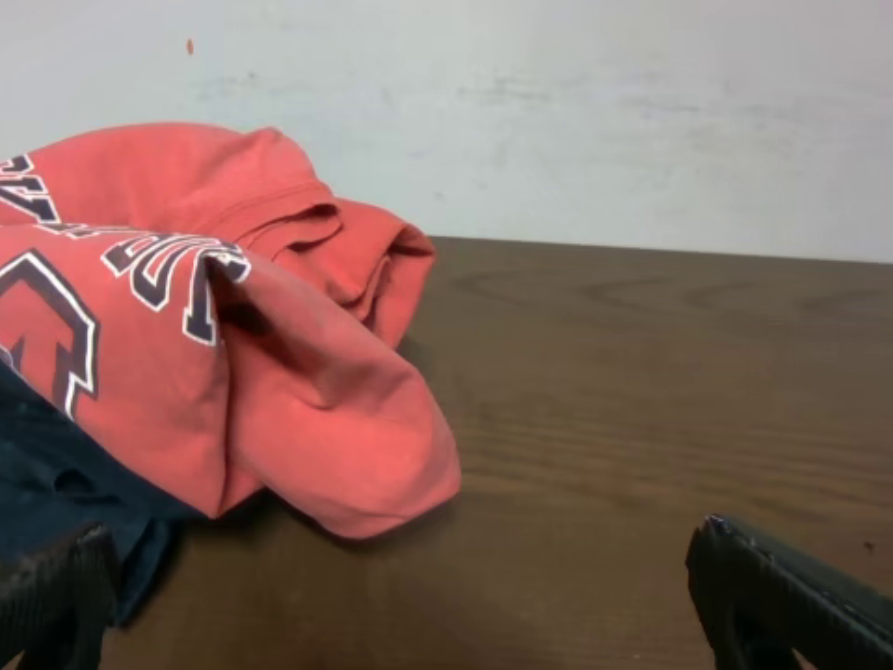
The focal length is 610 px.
8.1 cm forward along the gripper axis — would that still leave it short of the cloth at (15, 475)? Answer yes or no.
Answer:
Yes.
gripper has to go left to reach the cloth at (15, 475)? Answer yes or no.
Answer:
Yes.
With depth held fixed, what translation aligns the gripper with the fabric at (188, 291)?
Answer:
Left by 7 cm and up by 0 cm.
Suppose you drive the end effector forward by 14 cm. Would you still come up short of the fabric at (188, 291)? Answer yes or no.
Answer:
No.
